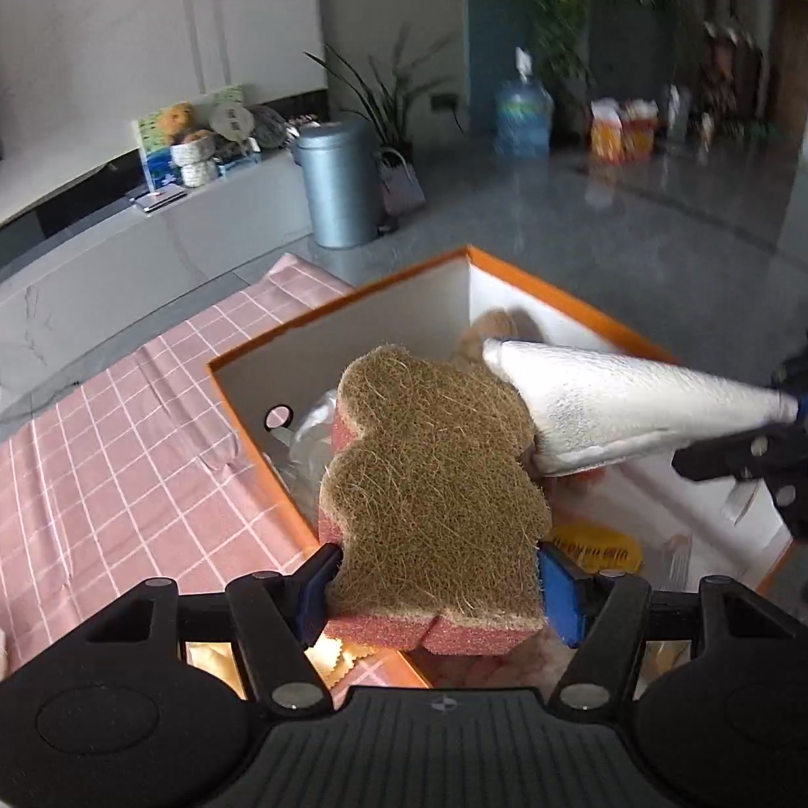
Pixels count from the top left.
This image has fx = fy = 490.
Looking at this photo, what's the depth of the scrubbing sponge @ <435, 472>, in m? Maybe 0.142 meters.
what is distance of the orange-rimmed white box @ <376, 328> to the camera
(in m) 0.313 meters or so.
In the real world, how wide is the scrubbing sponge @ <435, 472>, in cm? I'd say 6.6 centimeters.
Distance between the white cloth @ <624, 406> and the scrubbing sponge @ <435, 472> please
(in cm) Approximately 7.8 centimeters.
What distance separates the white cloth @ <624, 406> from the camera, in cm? Roughly 17.2 centimeters.
